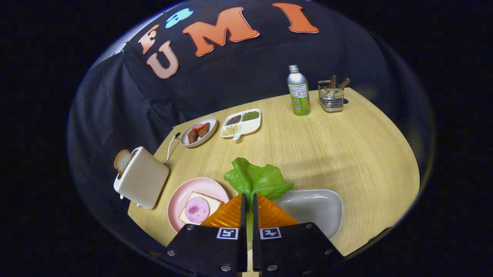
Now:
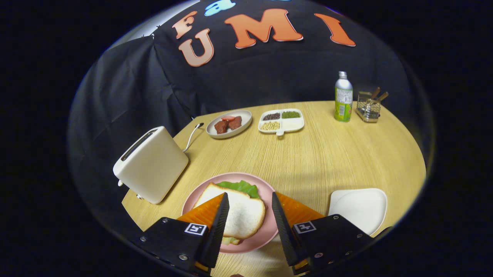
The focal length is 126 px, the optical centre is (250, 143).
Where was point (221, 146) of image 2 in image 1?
[193, 154]
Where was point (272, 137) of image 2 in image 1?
[232, 141]
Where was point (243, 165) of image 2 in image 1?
[207, 170]
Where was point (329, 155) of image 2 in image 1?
[280, 154]
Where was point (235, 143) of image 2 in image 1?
[202, 150]
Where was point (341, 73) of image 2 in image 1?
[291, 67]
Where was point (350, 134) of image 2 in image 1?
[307, 128]
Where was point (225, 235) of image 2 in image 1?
hidden
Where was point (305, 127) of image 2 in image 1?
[262, 127]
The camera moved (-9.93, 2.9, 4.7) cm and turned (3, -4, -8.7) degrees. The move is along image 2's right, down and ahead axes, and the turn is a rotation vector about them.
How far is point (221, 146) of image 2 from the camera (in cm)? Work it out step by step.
In image 1: (193, 154)
Lens distortion: too large to triangulate
Depth ~ 41.9 cm
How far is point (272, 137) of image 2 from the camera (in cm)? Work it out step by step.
In image 1: (232, 141)
Lens distortion: small
Without the rotation = (232, 141) rotated by (-3, 4, 8.7) degrees = (241, 146)
Shift in x = 241 - 272 = -31 px
Pixels from centre = 241 - 250 = -9 px
Depth = (focal length * move right - pixels from centre * move ahead) / shift = (126 * (-9.93) - (-9) * 4.7) / (-31) = (-1251.18 - (-42.3)) / (-31) = -1208.88 / (-31) = 39.0 cm
